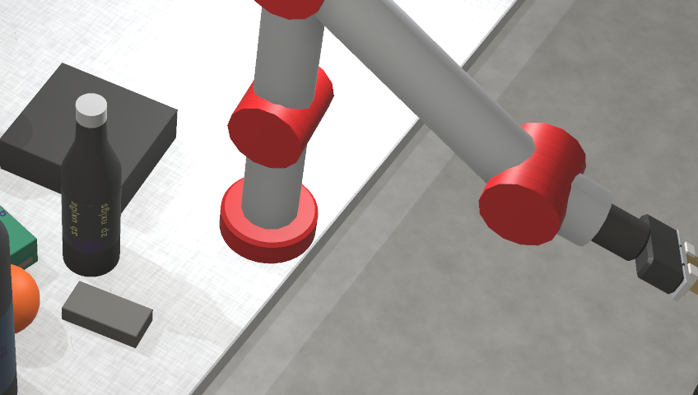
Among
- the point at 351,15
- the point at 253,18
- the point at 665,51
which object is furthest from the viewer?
the point at 665,51

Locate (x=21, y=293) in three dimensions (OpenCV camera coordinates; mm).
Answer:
(-324, 95, 1751)

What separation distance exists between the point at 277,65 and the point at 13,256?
35.6cm

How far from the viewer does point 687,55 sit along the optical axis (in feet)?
11.588

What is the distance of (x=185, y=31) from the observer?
2102 mm

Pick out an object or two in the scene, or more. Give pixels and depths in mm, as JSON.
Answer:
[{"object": "box", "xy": [54, 131], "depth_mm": 1912}, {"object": "block", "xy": [107, 314], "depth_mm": 1795}]

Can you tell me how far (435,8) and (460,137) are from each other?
1.859 feet

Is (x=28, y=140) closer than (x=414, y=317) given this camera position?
Yes

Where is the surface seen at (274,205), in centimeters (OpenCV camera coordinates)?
(-7.8, 0.8, 184.4)

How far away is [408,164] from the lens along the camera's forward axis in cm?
325.9

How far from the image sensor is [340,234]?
3.132 meters

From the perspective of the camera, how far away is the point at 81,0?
211.7cm

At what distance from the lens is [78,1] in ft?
6.940

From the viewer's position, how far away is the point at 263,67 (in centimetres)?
170.4

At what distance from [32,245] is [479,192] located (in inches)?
59.64

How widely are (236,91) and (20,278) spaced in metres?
0.404

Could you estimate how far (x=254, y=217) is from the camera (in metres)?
1.865

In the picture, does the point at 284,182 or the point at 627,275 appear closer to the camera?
the point at 284,182
